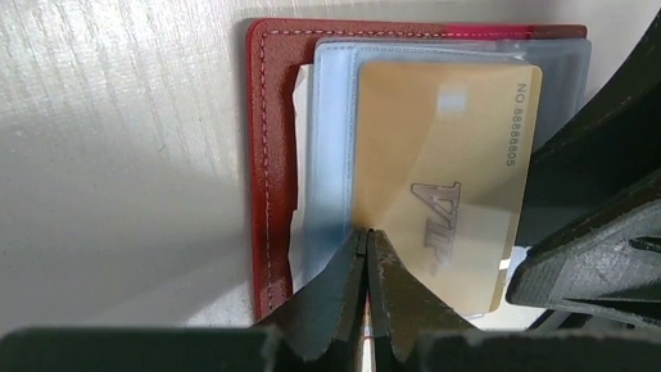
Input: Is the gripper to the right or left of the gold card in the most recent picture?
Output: Left
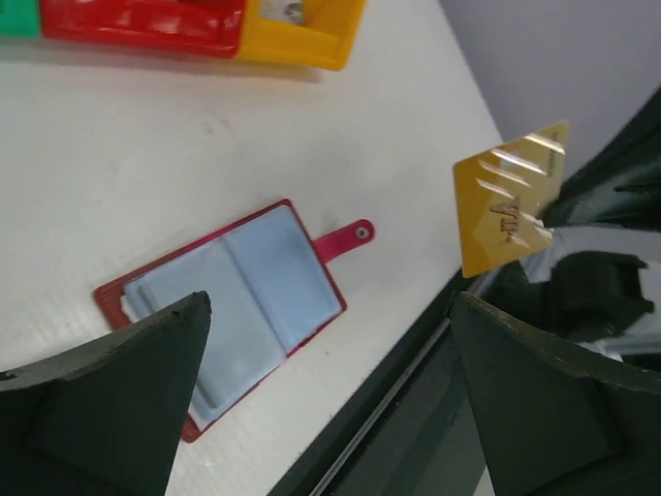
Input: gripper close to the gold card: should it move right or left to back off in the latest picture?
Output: Left
